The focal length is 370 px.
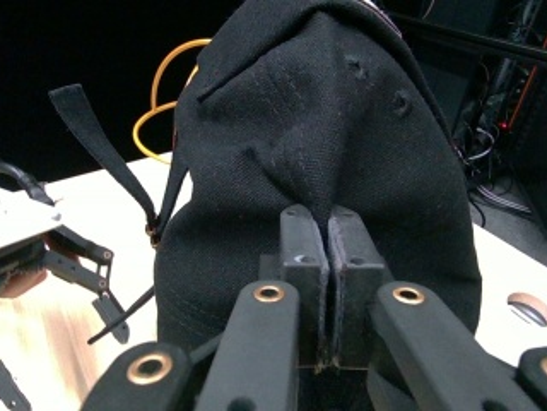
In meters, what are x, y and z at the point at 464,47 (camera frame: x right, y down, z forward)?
(0.595, -0.493, 1.141)

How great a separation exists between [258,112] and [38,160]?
124.0 cm

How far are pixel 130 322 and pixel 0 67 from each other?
0.934 m

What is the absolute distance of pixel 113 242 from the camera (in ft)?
1.608

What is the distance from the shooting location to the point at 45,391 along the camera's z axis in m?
0.333

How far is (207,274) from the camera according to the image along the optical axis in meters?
0.139

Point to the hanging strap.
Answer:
(101, 144)

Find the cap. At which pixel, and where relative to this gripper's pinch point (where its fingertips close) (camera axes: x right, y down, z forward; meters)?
[320, 129], offset (0.004, -0.030, 0.000)

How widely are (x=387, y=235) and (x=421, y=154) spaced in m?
0.033

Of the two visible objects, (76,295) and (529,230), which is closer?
(76,295)

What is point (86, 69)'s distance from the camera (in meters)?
1.077

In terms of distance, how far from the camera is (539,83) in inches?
63.16

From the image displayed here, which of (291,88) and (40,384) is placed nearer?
(291,88)

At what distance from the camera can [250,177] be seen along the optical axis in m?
0.128

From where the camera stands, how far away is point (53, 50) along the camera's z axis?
101.1 centimetres

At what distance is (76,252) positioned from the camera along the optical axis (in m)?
0.285

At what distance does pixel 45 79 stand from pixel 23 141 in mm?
196

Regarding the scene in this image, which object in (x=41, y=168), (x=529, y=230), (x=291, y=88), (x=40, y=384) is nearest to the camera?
(x=291, y=88)

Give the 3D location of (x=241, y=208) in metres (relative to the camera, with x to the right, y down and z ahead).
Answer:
(-0.011, 0.001, 0.126)
